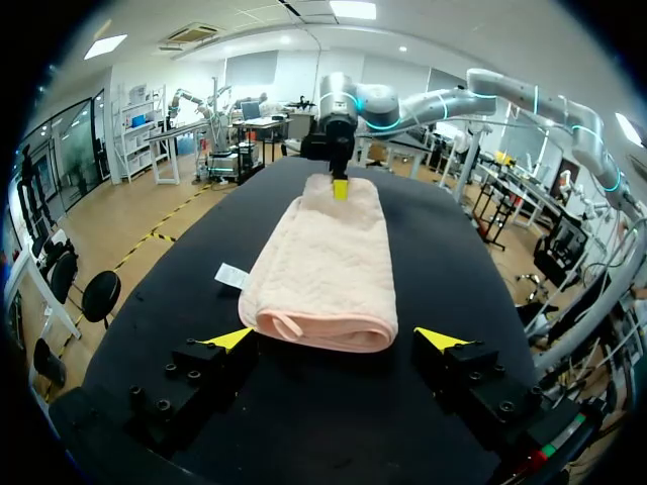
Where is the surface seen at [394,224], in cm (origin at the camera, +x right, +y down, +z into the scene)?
(14.1, -5.6, 46.2)

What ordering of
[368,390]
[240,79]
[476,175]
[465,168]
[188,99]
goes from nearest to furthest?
[368,390] → [188,99] → [465,168] → [240,79] → [476,175]

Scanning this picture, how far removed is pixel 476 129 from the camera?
61.54 inches

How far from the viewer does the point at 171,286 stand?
0.834 feet

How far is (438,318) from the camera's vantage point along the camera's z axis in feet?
0.909

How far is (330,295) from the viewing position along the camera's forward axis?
232 millimetres

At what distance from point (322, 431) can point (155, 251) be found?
170.9cm

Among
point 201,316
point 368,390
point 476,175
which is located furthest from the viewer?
point 476,175

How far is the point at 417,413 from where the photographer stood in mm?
171

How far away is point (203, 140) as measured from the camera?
2.896m

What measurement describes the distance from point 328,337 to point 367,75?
429.8 centimetres

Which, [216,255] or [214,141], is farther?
[214,141]

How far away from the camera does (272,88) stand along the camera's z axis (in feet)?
9.722

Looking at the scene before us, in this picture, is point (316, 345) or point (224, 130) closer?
point (316, 345)

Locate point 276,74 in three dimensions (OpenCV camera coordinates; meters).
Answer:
(-0.997, -3.181, 2.809)

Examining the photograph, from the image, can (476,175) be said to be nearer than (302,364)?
No

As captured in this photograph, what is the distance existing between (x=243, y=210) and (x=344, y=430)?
1.427 ft

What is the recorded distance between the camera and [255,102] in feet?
5.670

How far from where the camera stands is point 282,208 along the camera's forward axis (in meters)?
0.455

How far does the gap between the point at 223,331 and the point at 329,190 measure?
32.7cm

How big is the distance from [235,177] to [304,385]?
7.737ft

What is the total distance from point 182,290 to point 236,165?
222.0 cm

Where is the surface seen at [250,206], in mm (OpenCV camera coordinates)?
(-182, -97, 448)
